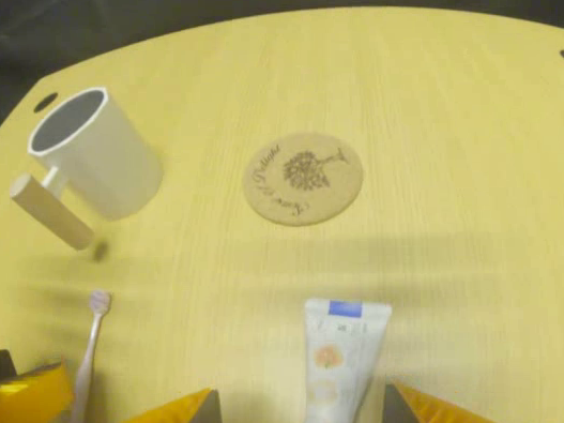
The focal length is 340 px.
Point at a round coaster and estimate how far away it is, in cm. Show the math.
Location: (303, 175)
Edges: (243, 179), (362, 179)
Span in pixels = 362 − 243 = 119 px
Actual span ≈ 8.7 cm
Distance = focal length × actual span / span in pixels = 340 × 8.7 / 119 = 24.9 cm
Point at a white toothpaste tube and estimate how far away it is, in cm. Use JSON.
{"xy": [331, 346], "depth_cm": 16.5}
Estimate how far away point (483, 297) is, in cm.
18.6
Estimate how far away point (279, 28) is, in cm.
39.7
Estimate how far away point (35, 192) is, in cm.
15.3
